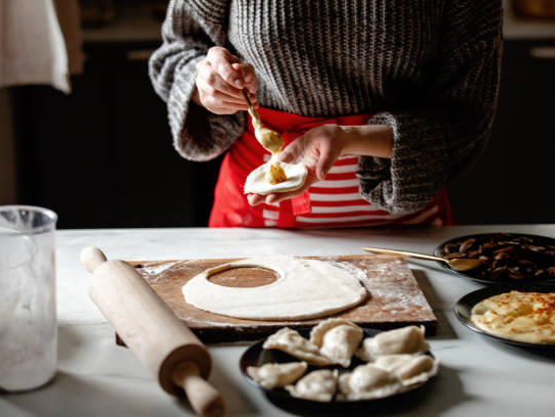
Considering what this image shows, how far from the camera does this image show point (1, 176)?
9.05 ft

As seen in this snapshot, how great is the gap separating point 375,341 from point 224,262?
1.38 ft

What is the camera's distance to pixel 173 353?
746mm

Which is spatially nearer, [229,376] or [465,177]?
[229,376]

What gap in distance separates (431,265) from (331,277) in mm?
212

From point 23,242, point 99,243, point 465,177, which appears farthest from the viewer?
point 465,177

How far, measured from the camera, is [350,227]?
1449 mm

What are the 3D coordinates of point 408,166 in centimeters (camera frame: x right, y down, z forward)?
(23, -8, 124)

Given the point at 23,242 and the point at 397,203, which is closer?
the point at 23,242

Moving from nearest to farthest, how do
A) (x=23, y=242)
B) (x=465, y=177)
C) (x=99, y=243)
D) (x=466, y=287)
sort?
(x=23, y=242) → (x=466, y=287) → (x=99, y=243) → (x=465, y=177)

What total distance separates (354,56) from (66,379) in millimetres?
812

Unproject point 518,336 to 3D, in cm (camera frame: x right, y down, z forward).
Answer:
(30, 16, 86)

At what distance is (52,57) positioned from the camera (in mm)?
2391

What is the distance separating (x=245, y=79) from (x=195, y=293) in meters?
0.38

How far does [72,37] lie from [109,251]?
144 cm

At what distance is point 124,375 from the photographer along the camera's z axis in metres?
0.84

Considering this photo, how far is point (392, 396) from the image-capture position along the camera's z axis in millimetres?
722

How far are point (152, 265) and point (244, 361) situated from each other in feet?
1.33

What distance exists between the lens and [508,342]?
84 cm

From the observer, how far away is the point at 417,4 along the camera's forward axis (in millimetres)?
1304

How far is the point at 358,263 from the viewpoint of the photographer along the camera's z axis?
117 centimetres

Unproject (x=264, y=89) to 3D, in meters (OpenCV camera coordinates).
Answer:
(-0.03, -0.24, 1.44)

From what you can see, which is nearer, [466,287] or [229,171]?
[466,287]
